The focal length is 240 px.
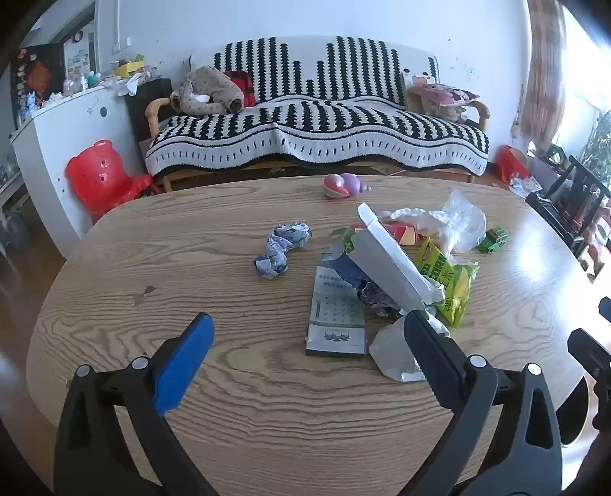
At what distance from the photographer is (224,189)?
45.2cm

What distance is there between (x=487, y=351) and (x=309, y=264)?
25.2 centimetres

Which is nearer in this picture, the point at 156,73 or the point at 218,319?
the point at 218,319

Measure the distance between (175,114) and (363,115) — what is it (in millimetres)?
924

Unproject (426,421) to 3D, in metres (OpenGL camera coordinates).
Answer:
(0.110, -0.159, -0.150)

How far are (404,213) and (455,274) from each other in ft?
0.429

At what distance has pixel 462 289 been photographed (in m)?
0.212

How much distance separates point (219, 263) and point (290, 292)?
0.110m

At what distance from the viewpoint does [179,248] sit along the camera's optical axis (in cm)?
32.6

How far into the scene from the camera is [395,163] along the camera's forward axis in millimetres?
904

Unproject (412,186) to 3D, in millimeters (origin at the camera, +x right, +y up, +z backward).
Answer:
(228, 129, -453)

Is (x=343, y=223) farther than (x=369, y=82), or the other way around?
(x=369, y=82)

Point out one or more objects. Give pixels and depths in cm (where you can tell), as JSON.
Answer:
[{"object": "yellow-green snack bag", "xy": [452, 280], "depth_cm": 21.0}, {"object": "blue-white paper ball", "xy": [282, 248], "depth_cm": 29.4}, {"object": "clear plastic bag", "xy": [460, 221]}, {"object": "white carton", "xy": [385, 263], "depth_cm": 18.8}, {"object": "flat grey booklet", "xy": [336, 316], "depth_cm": 22.9}, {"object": "oval wooden table", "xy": [236, 411], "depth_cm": 16.6}]

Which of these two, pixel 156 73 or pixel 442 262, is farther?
pixel 156 73

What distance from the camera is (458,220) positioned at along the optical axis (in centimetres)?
30.2

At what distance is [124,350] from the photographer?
0.197 metres

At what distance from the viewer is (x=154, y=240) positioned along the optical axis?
34.3 cm

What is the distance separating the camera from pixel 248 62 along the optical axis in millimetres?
1038
